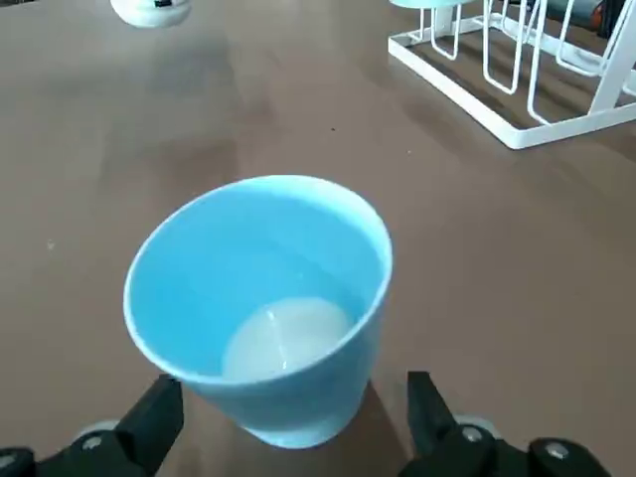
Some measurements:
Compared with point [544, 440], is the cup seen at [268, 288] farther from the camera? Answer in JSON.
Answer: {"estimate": true}
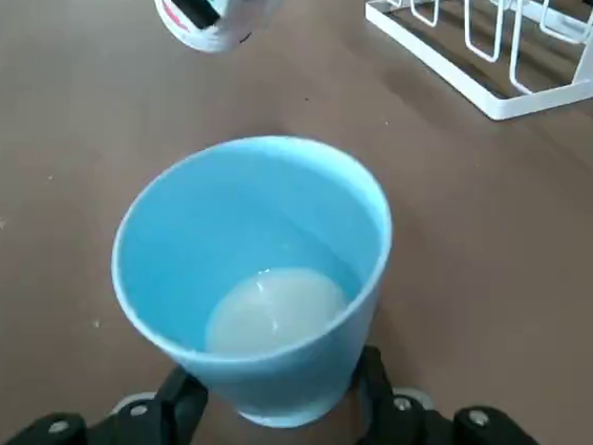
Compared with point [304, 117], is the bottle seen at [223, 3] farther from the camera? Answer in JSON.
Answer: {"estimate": false}
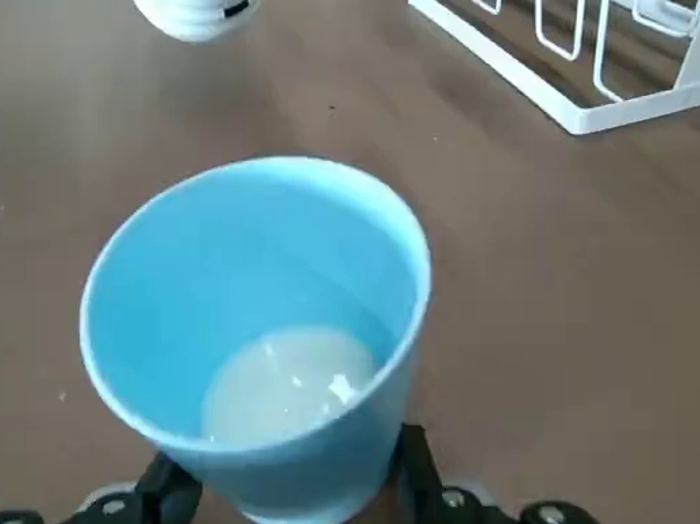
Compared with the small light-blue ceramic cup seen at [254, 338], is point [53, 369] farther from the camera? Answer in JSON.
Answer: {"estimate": true}
